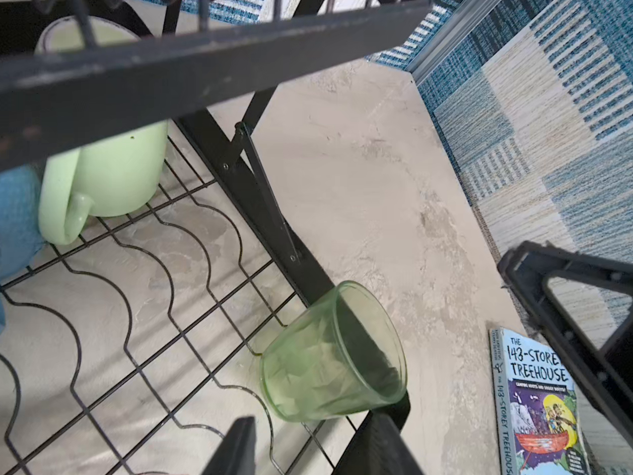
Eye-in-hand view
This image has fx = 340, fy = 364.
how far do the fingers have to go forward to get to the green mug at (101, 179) Roughly 14.4 cm.
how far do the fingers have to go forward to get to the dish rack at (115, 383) Roughly 10.0 cm.
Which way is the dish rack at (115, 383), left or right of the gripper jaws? Left.
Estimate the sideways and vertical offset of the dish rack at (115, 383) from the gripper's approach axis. Left 13.3 cm and down 9.2 cm.
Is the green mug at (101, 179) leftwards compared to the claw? Yes.
